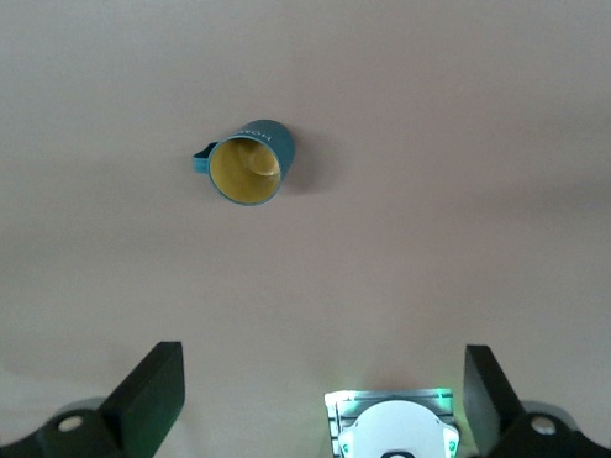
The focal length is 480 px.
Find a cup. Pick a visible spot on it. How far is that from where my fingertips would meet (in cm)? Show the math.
Where the fingertips would meet: at (329, 354), depth ≈ 16.4 cm
Cup: at (247, 166), depth ≈ 61.9 cm
Ahead = object depth - fingertip depth = 61.9 - 16.4 = 45.5 cm
Right of the fingertips ≈ -13.6 cm
Down from the fingertips ≈ -7.9 cm
Distance = √(ahead² + right² + down²) = √(45.5² + (-13.6)² + (-7.9)²) = 48.1 cm
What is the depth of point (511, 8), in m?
0.54
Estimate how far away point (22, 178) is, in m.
0.65
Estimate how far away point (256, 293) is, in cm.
68.7
